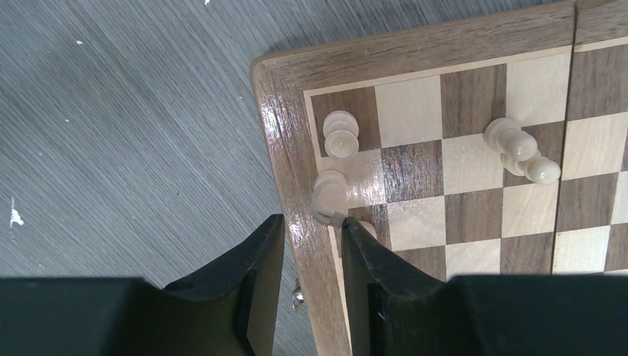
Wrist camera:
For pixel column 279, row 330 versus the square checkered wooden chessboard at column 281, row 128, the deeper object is pixel column 279, row 330.
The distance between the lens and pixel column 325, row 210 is 15.6 cm.
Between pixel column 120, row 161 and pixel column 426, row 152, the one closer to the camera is pixel column 426, row 152.
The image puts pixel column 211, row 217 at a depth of 21.7 cm.
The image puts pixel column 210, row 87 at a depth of 18.6 cm.
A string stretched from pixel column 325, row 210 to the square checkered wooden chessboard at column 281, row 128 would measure 4.6 cm.
